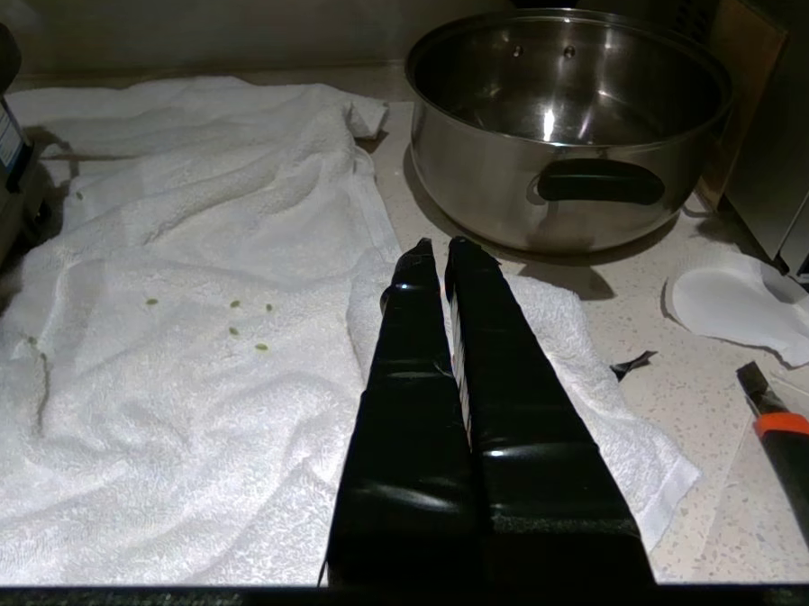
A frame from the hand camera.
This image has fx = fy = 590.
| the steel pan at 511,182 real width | 0.207 m |
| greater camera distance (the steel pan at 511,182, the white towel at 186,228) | The white towel |
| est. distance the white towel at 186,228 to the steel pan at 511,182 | 0.254 m |
